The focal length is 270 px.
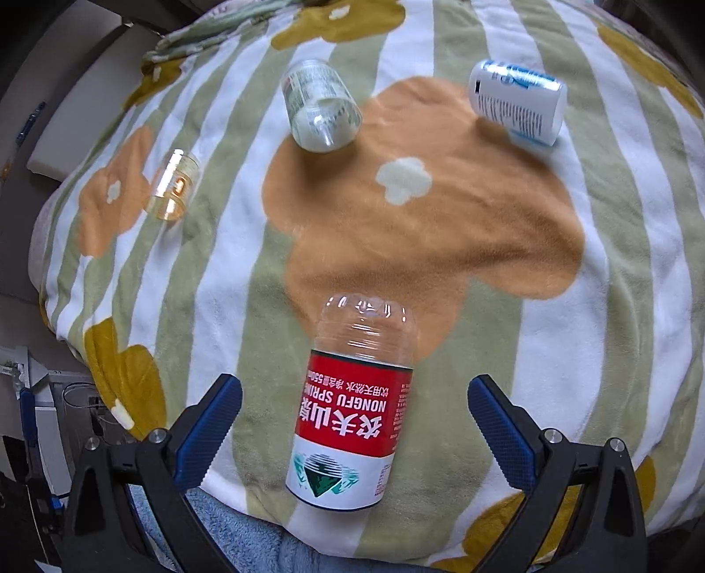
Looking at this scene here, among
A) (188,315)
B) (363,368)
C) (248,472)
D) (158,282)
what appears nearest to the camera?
(363,368)

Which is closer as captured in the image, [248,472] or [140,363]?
[248,472]

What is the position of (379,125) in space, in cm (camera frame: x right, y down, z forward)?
(2.5, -16.7, 21.8)

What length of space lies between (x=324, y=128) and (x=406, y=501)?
301 mm

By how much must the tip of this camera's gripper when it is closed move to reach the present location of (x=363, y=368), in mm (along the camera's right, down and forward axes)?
(4, -3, 2)

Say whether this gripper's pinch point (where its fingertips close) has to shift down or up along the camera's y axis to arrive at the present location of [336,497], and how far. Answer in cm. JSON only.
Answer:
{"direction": "down", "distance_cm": 6.9}

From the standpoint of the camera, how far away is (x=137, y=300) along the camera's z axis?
28.0 cm

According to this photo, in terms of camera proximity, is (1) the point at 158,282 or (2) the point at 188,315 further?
(1) the point at 158,282

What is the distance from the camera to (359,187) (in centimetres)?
21.0

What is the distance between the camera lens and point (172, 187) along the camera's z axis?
0.25 metres

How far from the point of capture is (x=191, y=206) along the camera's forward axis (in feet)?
0.92

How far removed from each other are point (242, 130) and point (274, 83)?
0.290 feet

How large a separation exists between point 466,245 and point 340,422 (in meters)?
0.14

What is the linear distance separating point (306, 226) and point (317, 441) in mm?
166

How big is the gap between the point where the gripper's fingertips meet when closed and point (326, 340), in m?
0.03

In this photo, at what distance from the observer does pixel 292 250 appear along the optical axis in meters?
0.22

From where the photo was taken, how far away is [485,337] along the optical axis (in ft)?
0.54

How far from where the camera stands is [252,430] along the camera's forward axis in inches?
8.04

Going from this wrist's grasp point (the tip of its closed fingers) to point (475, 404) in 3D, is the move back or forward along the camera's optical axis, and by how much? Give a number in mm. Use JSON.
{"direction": "back", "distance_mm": 22}

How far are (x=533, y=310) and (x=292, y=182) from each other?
0.748ft

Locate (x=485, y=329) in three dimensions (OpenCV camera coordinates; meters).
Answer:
(0.089, 0.019, 0.165)

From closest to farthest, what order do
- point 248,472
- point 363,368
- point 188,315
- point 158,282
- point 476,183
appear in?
point 363,368, point 476,183, point 248,472, point 188,315, point 158,282

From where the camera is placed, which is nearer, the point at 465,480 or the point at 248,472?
the point at 465,480

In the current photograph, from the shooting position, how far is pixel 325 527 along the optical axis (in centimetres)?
17.3

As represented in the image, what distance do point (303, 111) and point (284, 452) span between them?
0.907 feet

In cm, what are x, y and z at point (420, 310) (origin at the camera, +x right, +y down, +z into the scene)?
(4.6, 0.6, 18.3)

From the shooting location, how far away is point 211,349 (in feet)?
0.75
